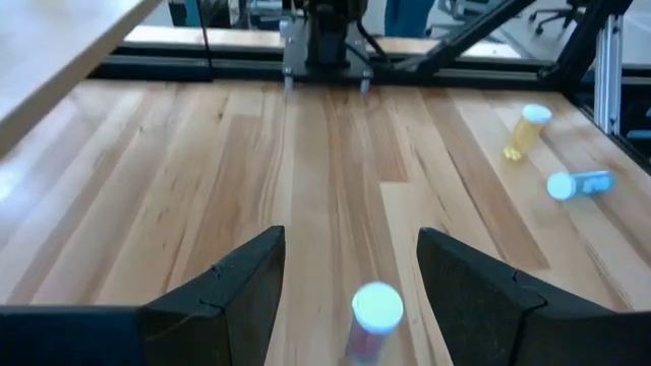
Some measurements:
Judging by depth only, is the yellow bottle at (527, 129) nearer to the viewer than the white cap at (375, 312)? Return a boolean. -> False
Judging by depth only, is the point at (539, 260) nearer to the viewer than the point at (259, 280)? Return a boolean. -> False
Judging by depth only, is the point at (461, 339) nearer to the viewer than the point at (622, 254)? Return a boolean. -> True
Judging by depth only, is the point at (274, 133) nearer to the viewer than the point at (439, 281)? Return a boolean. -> False
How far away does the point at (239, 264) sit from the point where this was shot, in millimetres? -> 75 millimetres
